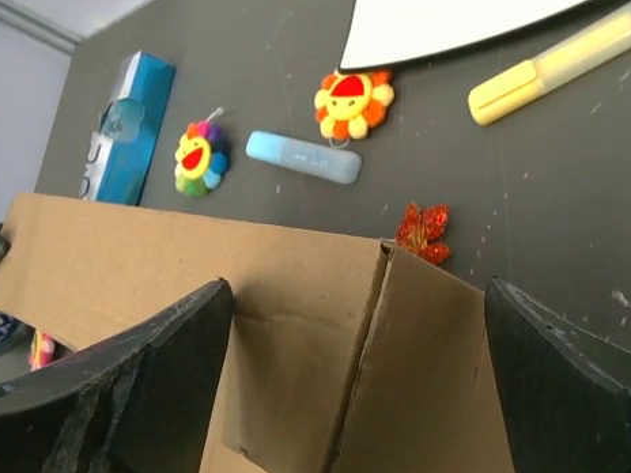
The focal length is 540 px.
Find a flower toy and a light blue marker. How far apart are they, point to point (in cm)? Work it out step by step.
Flower toy: pixel (352, 102), depth ≈ 38.1 cm
Light blue marker: pixel (337, 166), depth ≈ 38.1 cm
Gap across the image ≈ 4.7 cm
Depth gap = 38.1 − 38.1 = 0.0 cm
Distance = √(gap across the image² + depth gap²) = √(4.7² + 0.0²) = 4.7 cm
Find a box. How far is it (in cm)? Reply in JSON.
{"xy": [129, 125], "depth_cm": 56.3}
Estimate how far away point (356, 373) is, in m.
0.12
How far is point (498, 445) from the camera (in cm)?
17.9
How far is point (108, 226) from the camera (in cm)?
21.0
